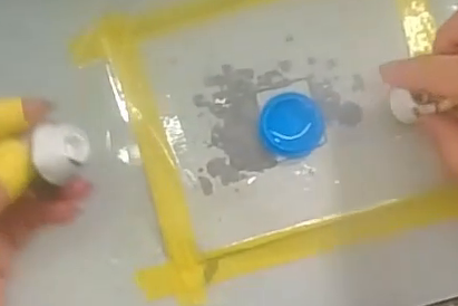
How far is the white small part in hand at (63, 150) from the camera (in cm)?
24.1
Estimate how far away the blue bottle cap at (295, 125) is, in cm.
30.2
